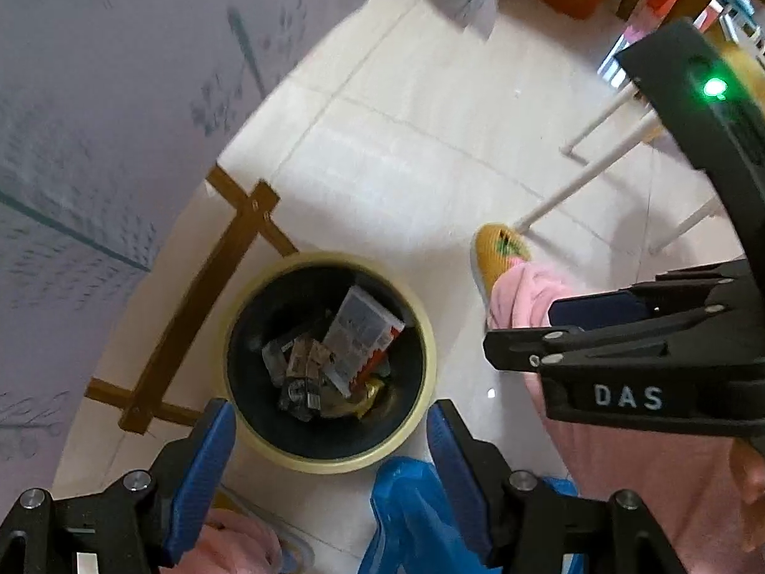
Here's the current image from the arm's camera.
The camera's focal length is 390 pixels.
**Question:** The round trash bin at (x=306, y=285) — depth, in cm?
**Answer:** around 54.8 cm

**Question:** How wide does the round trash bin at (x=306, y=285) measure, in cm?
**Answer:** around 27.4 cm

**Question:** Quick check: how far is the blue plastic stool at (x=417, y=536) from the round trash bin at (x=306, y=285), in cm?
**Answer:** around 40.8 cm

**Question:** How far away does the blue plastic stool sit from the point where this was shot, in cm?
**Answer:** around 48.5 cm

